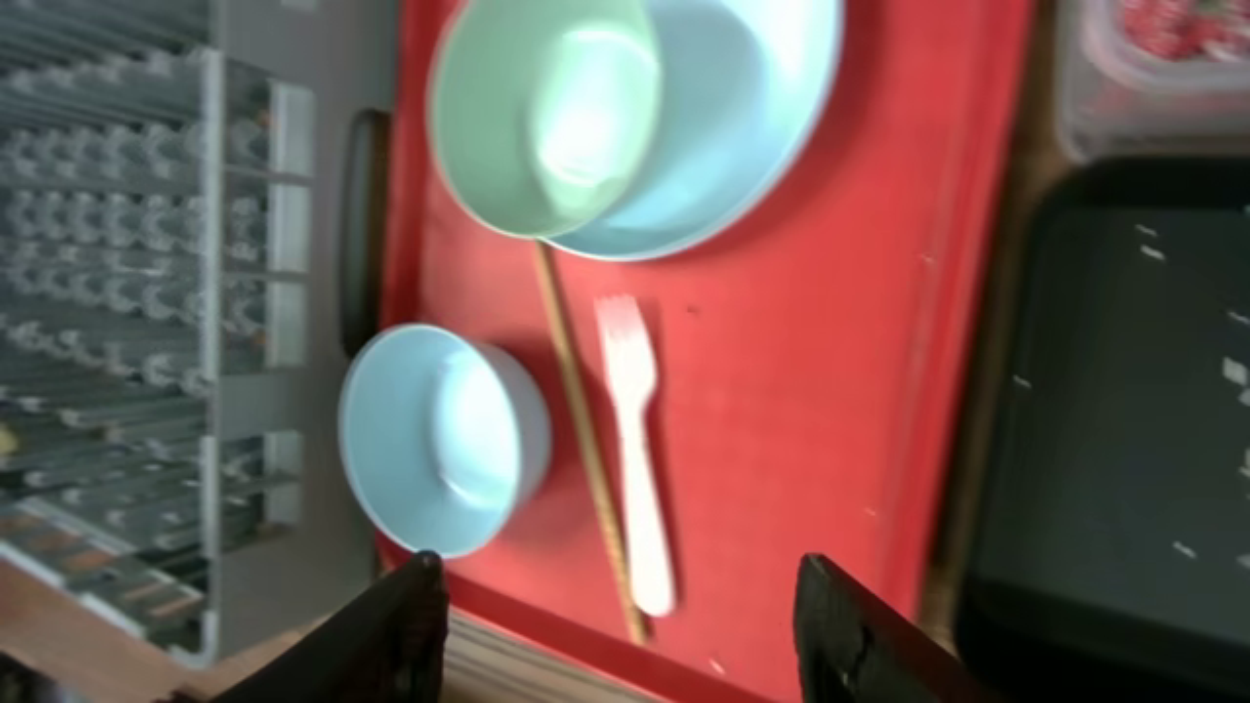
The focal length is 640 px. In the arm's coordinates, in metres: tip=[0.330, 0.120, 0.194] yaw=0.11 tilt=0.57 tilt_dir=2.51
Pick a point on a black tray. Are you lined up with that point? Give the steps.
Black tray: pixel (1104, 598)
Spot straight below the gripper: (818, 408)
Gap right in the image ~ 0.105 m
Gap up in the image ~ -0.064 m
Image right, in the arm's axes = (cos(yaw), sin(yaw)) = (cos(0.11), sin(0.11)) = (0.994, 0.110)
Image up, in the arm's axes = (-sin(yaw), cos(yaw)) = (-0.110, 0.994)
Move = gap right * image right + gap up * image up = 0.105 * (0.994, 0.110) + (-0.064) * (-0.110, 0.994) = (0.111, -0.052) m
New position = tip + move = (0.330, 0.120) + (0.111, -0.052) = (0.441, 0.068) m
Length of the move = sqrt(0.111**2 + (-0.052)**2) = 0.123 m
Lined up (within 0.02 m)? 0.123 >= 0.02, so no
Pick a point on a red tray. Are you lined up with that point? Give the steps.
Red tray: pixel (809, 313)
Spot straight below the gripper: (818, 408)
Gap right in the image ~ -0.004 m
Gap up in the image ~ 0.042 m
Image right, in the arm's axes = (cos(yaw), sin(yaw)) = (cos(0.11), sin(0.11)) = (0.994, 0.110)
Image up, in the arm's axes = (-sin(yaw), cos(yaw)) = (-0.110, 0.994)
Move = gap right * image right + gap up * image up = -0.004 * (0.994, 0.110) + 0.042 * (-0.110, 0.994) = (-0.009, 0.041) m
New position = tip + move = (0.330, 0.120) + (-0.009, 0.041) = (0.321, 0.161) m
Length of the move = sqrt((-0.009)**2 + 0.041**2) = 0.042 m
Lined up (within 0.02 m)? 0.042 >= 0.02, so no
